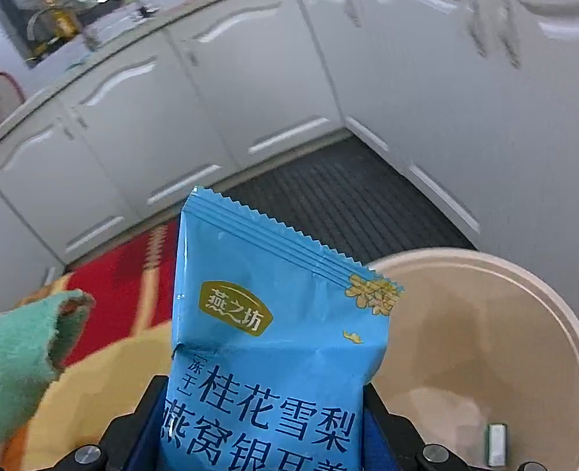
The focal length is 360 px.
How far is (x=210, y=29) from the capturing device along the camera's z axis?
1.07 metres

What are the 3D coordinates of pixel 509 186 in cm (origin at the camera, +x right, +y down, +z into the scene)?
(39.5, -10.3, 55.4)

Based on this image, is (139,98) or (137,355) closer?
(137,355)

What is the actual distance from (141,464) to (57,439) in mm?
218

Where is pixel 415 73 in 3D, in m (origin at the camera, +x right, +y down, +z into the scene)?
(0.278, -0.361, 0.697)

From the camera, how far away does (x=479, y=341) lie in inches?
13.04

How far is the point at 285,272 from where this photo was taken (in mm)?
103

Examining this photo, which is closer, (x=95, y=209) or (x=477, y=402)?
(x=477, y=402)

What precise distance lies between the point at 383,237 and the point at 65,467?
96.7cm

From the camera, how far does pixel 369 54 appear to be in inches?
33.69

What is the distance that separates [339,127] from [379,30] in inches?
26.59

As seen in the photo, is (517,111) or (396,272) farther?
(517,111)

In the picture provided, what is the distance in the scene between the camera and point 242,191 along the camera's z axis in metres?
1.40

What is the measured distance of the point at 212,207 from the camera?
10.2 centimetres

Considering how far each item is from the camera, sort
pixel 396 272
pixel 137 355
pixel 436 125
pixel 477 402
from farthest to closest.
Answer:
pixel 436 125 → pixel 477 402 → pixel 396 272 → pixel 137 355

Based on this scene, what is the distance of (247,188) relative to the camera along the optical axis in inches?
55.16

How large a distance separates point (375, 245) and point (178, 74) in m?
0.87

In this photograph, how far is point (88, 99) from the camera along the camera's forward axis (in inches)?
42.04

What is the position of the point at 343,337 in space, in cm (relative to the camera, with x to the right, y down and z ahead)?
(1.7, 3.1, 10.6)

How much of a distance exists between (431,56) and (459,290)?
0.51 m

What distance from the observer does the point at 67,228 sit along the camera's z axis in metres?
1.32

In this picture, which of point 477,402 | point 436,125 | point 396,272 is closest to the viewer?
point 396,272

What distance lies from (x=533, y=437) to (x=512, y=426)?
3.7cm
